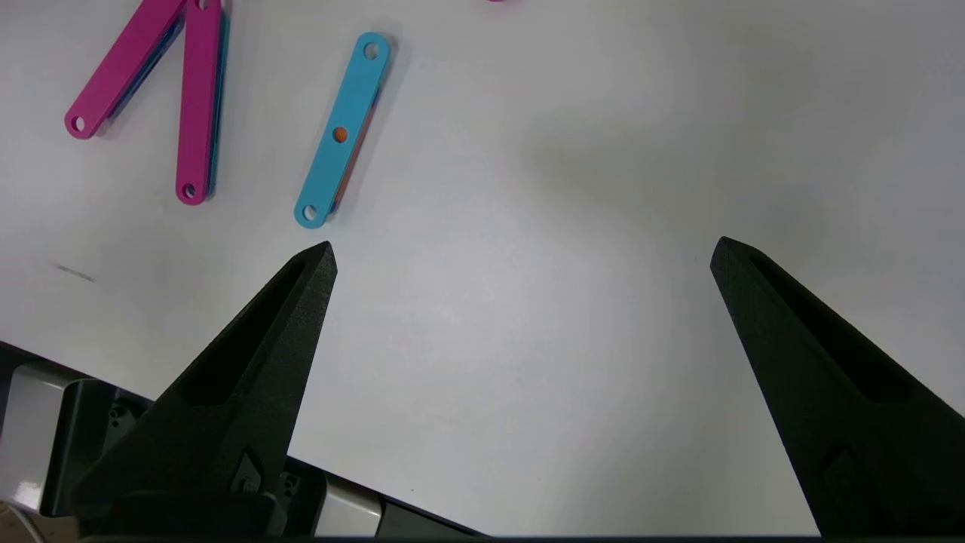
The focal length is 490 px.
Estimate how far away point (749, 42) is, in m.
0.26
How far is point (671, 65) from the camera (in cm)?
26.6
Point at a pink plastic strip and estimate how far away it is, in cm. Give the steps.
Location: (111, 84)
Edge pixels: (108, 53), (138, 74)
Apparent span = √((138 - 108)² + (74 - 53)²) = 37 px
Real span ≈ 2.2 cm
Depth = focal length × real span / apparent span = 490 × 2.2 / 37 = 29.1 cm
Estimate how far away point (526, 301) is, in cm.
30.1
